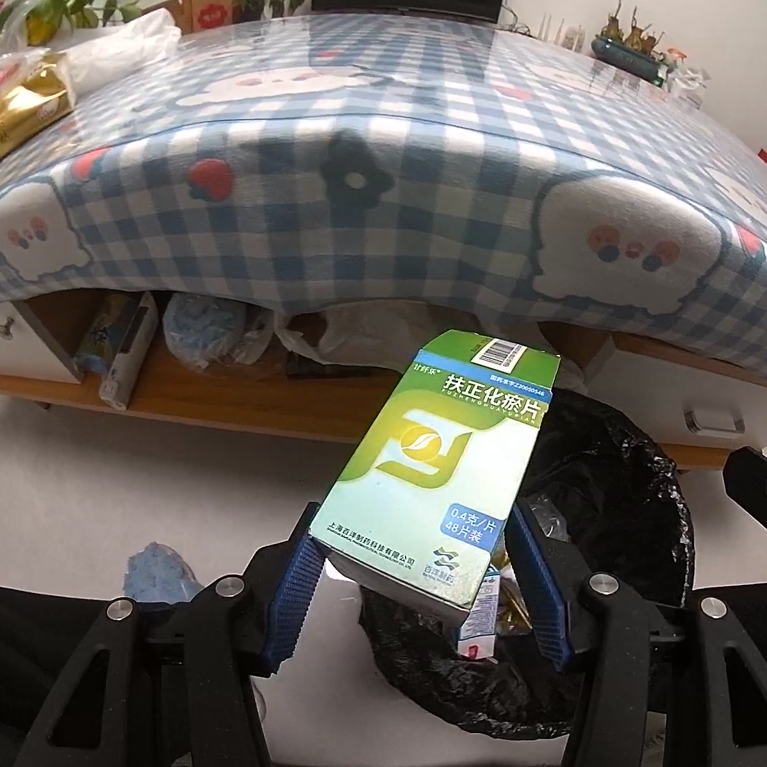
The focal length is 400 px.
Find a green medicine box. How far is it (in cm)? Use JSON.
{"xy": [412, 517], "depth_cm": 10.1}
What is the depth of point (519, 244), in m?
0.160
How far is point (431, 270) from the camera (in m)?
0.182
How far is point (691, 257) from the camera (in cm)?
14.7
